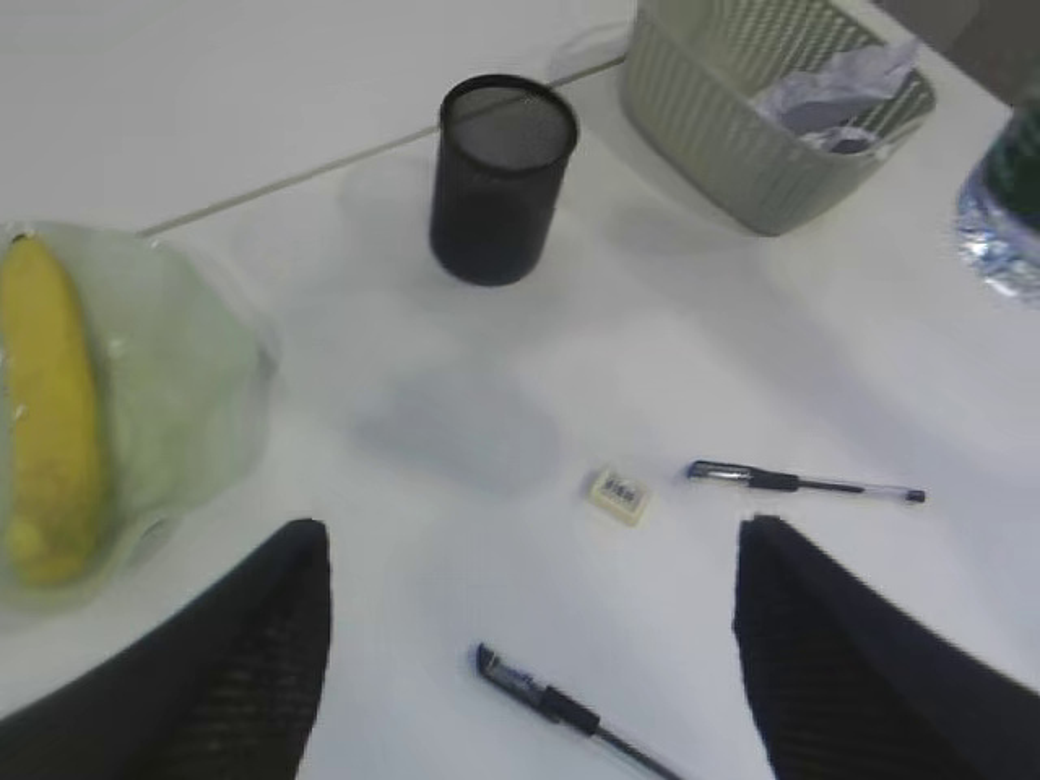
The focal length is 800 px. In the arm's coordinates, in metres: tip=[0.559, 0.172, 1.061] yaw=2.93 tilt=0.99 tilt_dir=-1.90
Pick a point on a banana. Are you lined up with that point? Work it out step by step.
Banana: pixel (56, 524)
Where the gripper would land if lowered straight down: below the image
Gap right in the image ≈ -0.158 m
Gap up in the image ≈ 0.098 m
Image right, in the arm's axes = (cos(yaw), sin(yaw)) = (cos(2.93), sin(2.93)) = (-0.978, 0.210)
Image up, in the arm's axes = (-sin(yaw), cos(yaw)) = (-0.210, -0.978)
Move = gap right * image right + gap up * image up = -0.158 * (-0.978, 0.210) + 0.098 * (-0.210, -0.978) = (0.134, -0.129) m
Goal = tip + move = (0.559, 0.172) + (0.134, -0.129) = (0.693, 0.043) m
Distance to move = sqrt(0.134^2 + (-0.129)^2) = 0.186 m
Lined up (within 0.02 m)? 0.186 >= 0.02, so no
